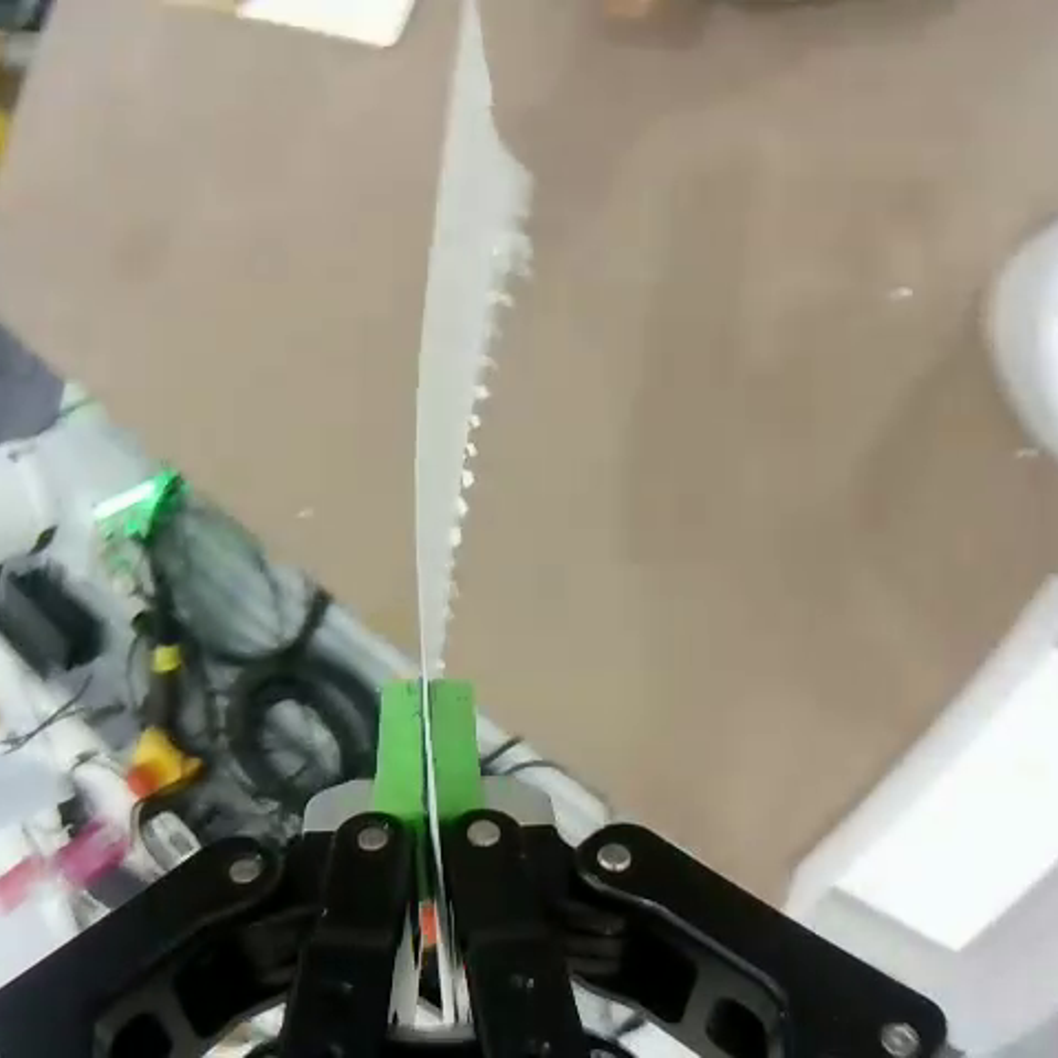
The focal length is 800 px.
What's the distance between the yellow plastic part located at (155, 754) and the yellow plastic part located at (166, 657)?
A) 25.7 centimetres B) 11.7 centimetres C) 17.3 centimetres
C) 17.3 centimetres
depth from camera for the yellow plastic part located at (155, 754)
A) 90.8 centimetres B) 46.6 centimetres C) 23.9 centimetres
A) 90.8 centimetres
